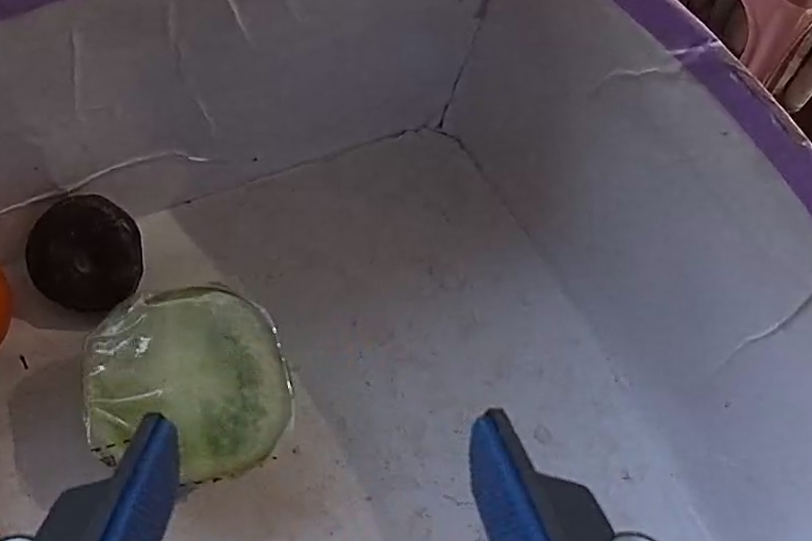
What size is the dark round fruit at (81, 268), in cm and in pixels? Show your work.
Real span ≈ 3.9 cm
Edges: (71, 310), (100, 195)
Span in pixels = √((100 - 71)² + (310 - 195)²) = 119 px
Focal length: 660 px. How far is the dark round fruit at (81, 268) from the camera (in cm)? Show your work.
Depth = focal length × real span / span in pixels = 660 × 3.9 / 119 = 21.6 cm
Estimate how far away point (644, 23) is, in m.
0.17
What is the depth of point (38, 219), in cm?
21.0
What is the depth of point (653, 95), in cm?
18.3
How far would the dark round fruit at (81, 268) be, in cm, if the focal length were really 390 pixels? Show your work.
Depth = focal length × real span / span in pixels = 390 × 3.9 / 119 = 12.8 cm
